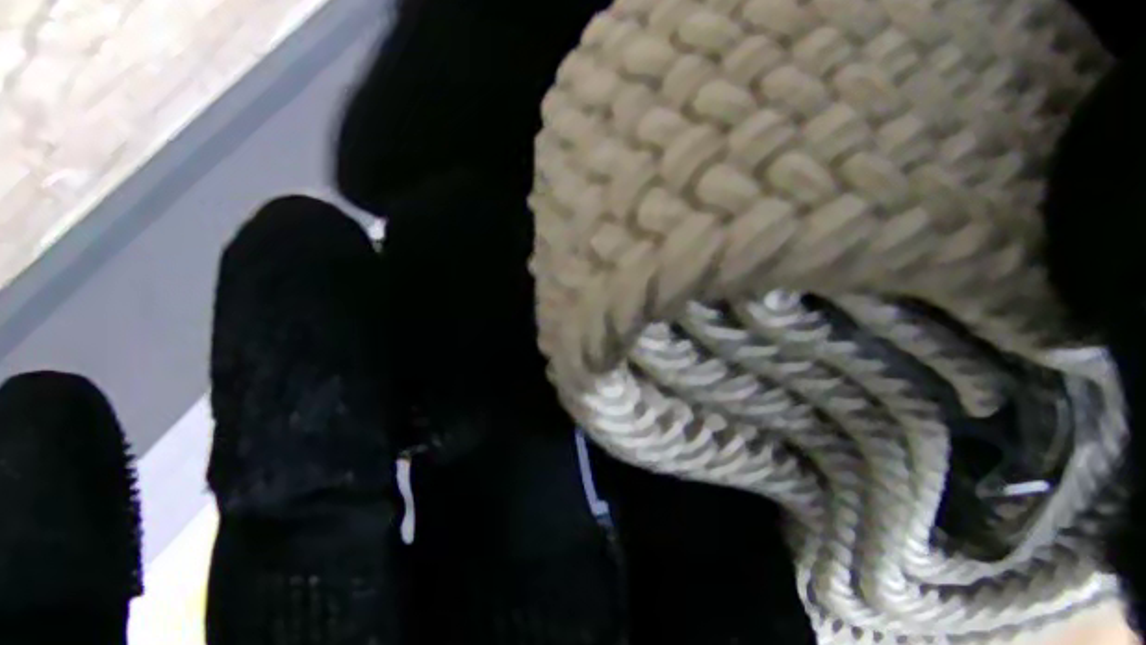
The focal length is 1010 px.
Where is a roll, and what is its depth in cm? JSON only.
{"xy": [807, 152], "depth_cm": 7.5}
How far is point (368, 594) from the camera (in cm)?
10.5
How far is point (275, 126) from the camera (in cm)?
43.1
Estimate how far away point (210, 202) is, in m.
0.419
